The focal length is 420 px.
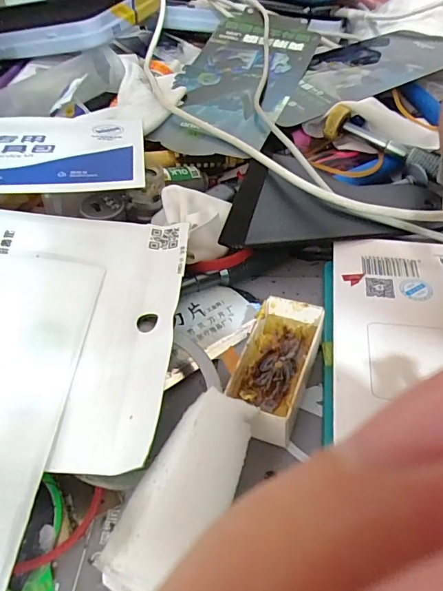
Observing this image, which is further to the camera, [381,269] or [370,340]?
[381,269]

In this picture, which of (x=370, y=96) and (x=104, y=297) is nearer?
(x=104, y=297)

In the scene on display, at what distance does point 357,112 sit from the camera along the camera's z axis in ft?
0.763

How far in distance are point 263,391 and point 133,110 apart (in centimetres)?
19.2

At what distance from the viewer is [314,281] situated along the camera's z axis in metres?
0.185

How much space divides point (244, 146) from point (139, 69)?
119 millimetres

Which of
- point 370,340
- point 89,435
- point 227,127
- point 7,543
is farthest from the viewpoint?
point 227,127

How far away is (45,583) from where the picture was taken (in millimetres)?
108

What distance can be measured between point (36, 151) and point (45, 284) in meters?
0.081

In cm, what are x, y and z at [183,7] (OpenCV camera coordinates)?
(-3.1, -23.1, 33.6)

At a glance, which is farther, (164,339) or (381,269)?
(381,269)

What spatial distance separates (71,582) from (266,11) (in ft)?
1.173

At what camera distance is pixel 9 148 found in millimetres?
194

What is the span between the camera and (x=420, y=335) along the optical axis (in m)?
0.145

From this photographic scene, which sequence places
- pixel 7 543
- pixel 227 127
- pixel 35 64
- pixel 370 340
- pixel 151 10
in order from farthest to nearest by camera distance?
pixel 151 10, pixel 35 64, pixel 227 127, pixel 370 340, pixel 7 543

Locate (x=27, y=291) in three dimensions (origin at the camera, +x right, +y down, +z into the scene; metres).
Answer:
(-0.067, -0.001, 0.145)

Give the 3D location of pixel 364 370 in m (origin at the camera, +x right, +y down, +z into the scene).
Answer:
(0.047, 0.024, 0.137)

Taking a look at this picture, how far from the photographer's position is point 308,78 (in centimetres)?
26.5

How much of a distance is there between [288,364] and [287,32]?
0.874 feet

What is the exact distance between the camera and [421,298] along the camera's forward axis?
15.7 centimetres

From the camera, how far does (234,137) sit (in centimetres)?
22.4

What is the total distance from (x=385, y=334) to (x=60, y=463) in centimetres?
11.1

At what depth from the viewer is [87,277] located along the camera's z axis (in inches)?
6.02
